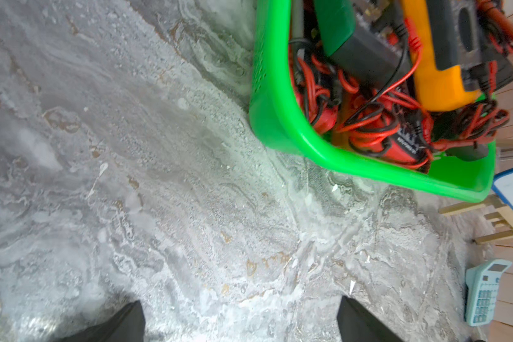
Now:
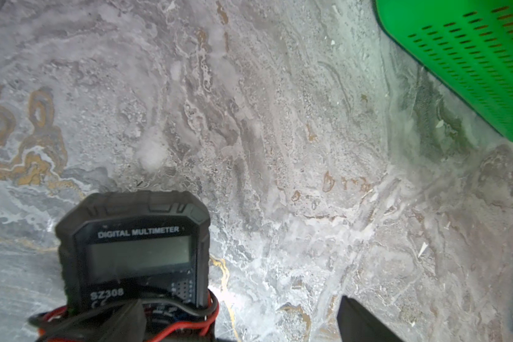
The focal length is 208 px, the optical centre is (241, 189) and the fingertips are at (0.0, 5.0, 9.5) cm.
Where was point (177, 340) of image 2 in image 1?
out of view
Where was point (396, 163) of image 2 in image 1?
[306, 230]
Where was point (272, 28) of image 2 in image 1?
[176, 176]
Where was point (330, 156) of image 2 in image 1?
[247, 246]
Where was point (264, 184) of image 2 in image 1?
[194, 290]
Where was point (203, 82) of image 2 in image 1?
[126, 235]
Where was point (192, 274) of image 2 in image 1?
out of view
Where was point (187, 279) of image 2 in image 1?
out of view
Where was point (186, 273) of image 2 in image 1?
out of view
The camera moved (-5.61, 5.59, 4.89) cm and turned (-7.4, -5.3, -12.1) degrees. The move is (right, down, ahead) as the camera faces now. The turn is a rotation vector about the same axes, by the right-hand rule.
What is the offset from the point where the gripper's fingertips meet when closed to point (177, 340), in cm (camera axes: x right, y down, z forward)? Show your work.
In image 1: out of view, so can't triangulate
Depth by eye ≈ 9.9 cm
Right of the camera ≈ -3.0 cm
Down from the camera ≈ 6.7 cm
Offset = (right, down, depth) - fingertips = (-3.0, 6.7, 9.9) - (0.0, 5.0, 9.5) = (-3.0, 1.7, 0.4) cm
Between the fingers? maybe
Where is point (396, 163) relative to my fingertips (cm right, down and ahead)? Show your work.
In image 1: (306, 230)
Lens distortion: small
Without the rotation = (306, 230) rotated by (7.4, 5.3, 12.1) degrees = (319, 218)
Parallax in x = 319 - 396 = -77 px
Pixels from centre = 319 - 241 = 78 px
Depth = (focal length * move right - pixels from centre * move ahead) / parallax = (208 * (-5.61) - 78 * 4.89) / (-77) = (-1166.88 - 381.42) / (-77) = -1548.3 / (-77) = 20.1 cm
Right of the camera = (x - centre x) * depth / focal length = (396 - 241) * 20.1 / 208 = 15.0 cm
Down from the camera = (y - centre y) * depth / focal length = (163 - 189) * 20.1 / 208 = -2.5 cm
Offset = (right, down, depth) - fingertips = (15.0, -2.5, 20.1) - (0.0, 5.0, 9.5) = (15.0, -7.5, 10.6) cm
Between the fingers? no
